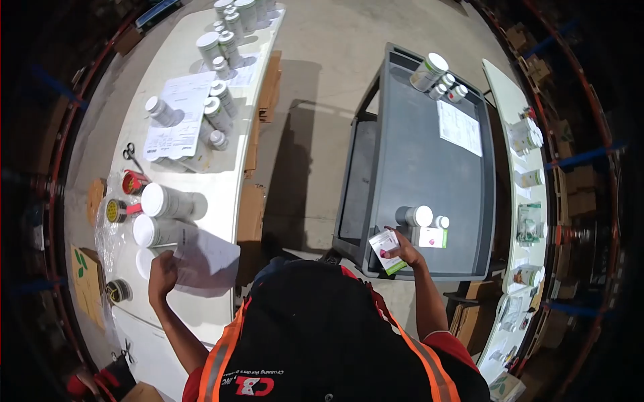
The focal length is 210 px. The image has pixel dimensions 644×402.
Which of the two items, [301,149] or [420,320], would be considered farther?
[301,149]

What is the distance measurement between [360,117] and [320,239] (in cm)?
86.4

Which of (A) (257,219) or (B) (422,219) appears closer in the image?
(B) (422,219)

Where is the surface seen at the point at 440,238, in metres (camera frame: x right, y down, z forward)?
(0.424, 0.130, 0.617)

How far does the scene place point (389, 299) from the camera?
140.1cm

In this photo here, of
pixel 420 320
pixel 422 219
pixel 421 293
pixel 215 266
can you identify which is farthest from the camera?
pixel 422 219

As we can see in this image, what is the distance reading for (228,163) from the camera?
0.672 meters

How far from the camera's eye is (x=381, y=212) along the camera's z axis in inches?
27.76

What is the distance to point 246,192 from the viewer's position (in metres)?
0.962

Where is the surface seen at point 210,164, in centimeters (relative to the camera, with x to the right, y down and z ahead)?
(-38.0, -12.8, 65.5)

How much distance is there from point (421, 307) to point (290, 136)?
1.315 m

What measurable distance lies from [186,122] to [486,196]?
4.052 ft

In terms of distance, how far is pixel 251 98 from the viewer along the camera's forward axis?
709 mm

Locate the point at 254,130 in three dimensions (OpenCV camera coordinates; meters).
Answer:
(-0.296, -0.329, 0.893)

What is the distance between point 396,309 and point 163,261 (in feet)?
5.062

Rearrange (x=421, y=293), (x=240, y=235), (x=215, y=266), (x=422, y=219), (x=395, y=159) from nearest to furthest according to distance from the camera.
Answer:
(x=421, y=293), (x=215, y=266), (x=422, y=219), (x=395, y=159), (x=240, y=235)

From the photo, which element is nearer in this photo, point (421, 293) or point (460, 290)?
point (421, 293)

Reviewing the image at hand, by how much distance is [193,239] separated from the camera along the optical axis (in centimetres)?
45.8

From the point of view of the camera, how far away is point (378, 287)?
149.9 centimetres

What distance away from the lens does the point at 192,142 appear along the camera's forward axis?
0.485 metres

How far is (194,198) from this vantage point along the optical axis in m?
0.652

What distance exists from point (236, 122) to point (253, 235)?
21.52 inches

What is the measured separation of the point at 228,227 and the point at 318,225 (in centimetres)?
82.0
